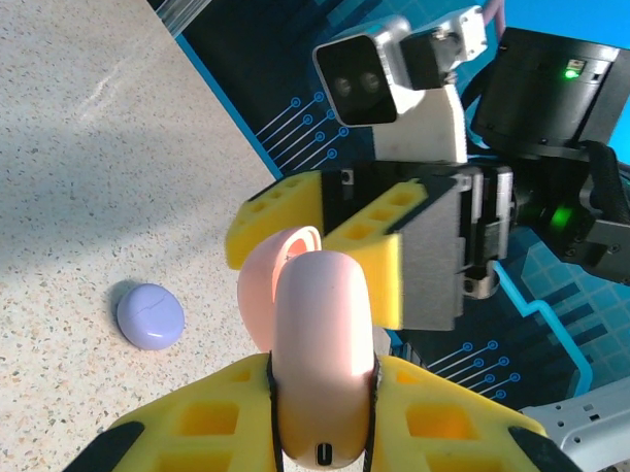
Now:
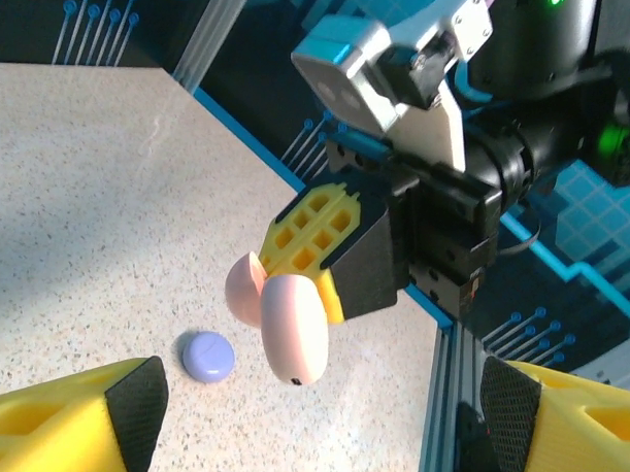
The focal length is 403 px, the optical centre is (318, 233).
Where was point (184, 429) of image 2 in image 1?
[101, 404]
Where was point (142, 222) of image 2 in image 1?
[93, 139]
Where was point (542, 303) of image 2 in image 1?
[496, 336]
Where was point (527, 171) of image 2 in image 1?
moved
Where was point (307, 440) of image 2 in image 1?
hidden
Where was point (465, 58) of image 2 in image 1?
moved
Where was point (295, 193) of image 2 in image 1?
[269, 171]
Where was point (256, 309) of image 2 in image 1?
moved
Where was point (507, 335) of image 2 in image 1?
[455, 365]
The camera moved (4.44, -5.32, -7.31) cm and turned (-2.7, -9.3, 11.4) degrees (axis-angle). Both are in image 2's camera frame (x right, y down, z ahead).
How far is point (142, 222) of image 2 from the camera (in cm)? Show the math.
In image 1: (93, 139)
Lens distortion: small
With the camera's turn undone = (93, 139) rotated by (2.7, 9.3, -11.4) degrees = (156, 164)
Parallax in y = 164 - 222 = -58 px
Pixels from centre = 164 - 233 = -69 px
Depth = (focal length * move down - pixels from centre * move ahead) / parallax = (403 * (-5.32) - (-69) * (-7.31)) / (-58) = (-2143.96 - 504.39) / (-58) = -2648.35 / (-58) = 45.7 cm
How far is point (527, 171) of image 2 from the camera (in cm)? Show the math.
In image 1: it moved, so can't triangulate
Depth: about 21.1 cm
